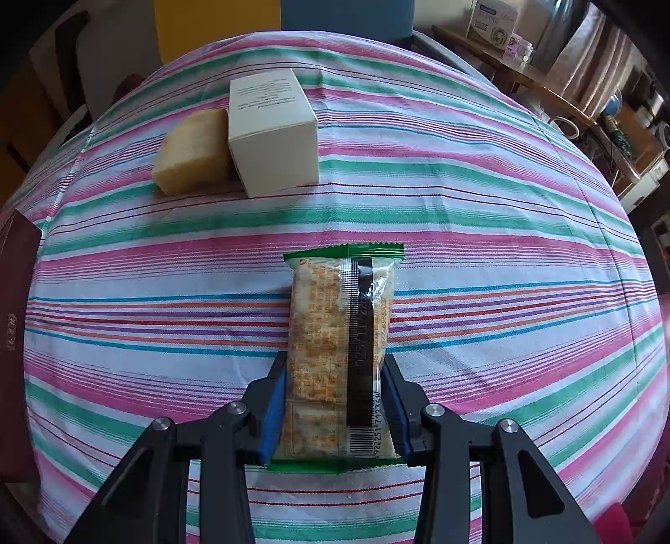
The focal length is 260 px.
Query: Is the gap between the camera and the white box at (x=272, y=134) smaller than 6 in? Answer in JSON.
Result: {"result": true}
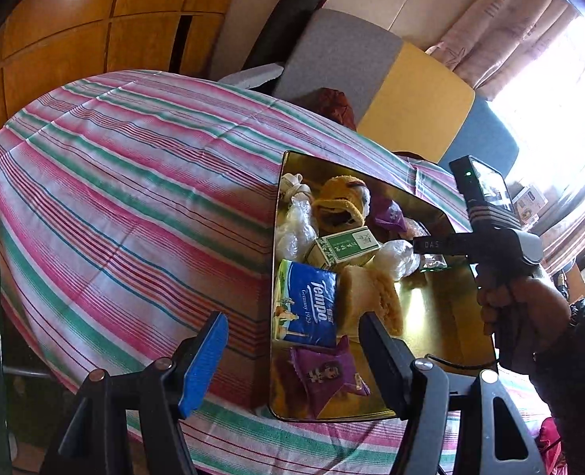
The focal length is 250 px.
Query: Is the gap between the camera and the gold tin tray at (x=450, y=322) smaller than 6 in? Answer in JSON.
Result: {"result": false}
